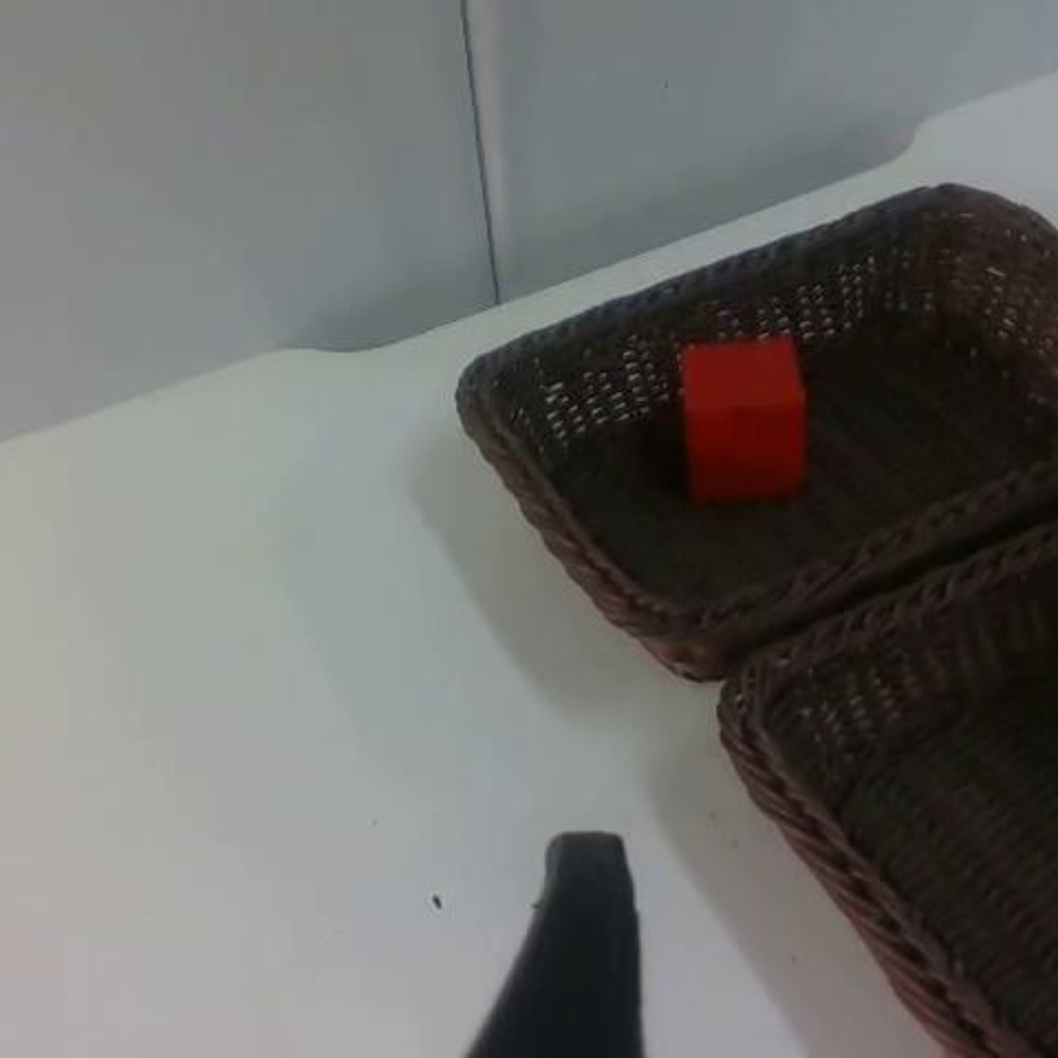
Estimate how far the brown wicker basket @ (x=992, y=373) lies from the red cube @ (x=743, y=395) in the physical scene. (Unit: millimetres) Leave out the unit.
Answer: 152
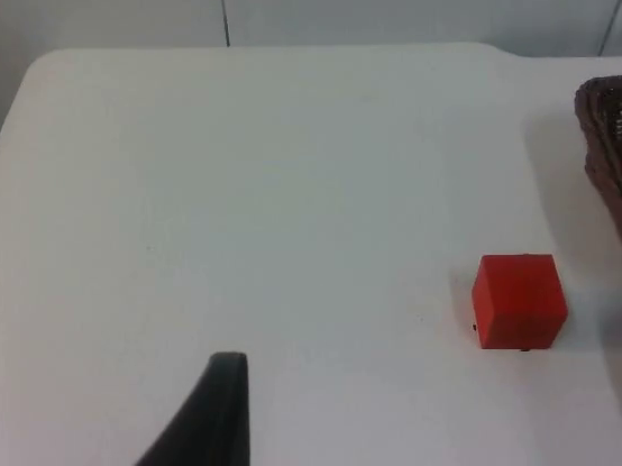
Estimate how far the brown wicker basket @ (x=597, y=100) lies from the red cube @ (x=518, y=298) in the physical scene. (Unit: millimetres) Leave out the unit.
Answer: 202
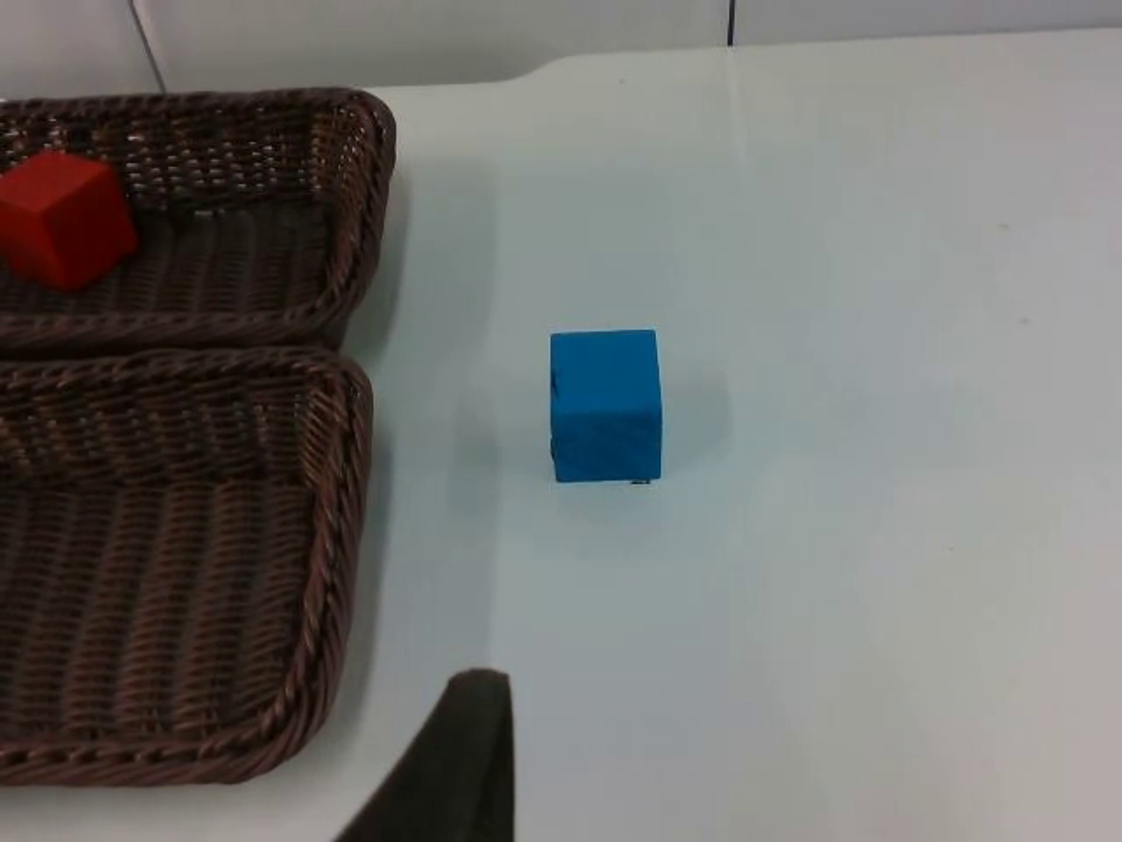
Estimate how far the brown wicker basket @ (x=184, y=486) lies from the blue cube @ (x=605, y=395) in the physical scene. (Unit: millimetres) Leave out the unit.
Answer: 196
